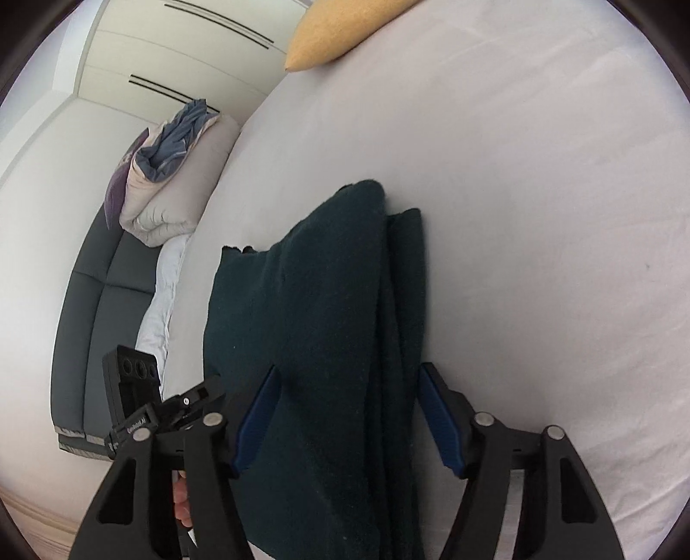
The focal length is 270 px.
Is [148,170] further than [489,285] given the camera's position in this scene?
Yes

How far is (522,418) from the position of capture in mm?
76

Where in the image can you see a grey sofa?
(90, 326)

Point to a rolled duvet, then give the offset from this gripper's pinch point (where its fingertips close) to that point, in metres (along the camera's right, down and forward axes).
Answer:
[173, 189], offset (-0.721, -0.484, 0.739)

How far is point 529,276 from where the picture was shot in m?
0.089

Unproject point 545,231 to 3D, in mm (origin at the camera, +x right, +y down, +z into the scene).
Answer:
(84, -28, 86)

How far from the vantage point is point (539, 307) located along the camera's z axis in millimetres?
83

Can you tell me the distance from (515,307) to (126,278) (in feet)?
5.515

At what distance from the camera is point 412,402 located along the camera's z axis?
107 millimetres

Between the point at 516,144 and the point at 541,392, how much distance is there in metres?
0.121

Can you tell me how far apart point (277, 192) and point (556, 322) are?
33.9 centimetres

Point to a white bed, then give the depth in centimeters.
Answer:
(539, 181), 9.0 centimeters

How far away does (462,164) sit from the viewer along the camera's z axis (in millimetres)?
126

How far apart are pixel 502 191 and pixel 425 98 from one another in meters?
0.124

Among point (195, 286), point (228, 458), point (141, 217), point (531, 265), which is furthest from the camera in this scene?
point (141, 217)

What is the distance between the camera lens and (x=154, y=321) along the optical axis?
917 mm

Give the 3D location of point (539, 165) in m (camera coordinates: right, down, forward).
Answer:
(0.094, -0.063, 0.090)

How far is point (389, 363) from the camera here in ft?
0.363

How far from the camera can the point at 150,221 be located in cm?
94.7

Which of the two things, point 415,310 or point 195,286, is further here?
point 195,286
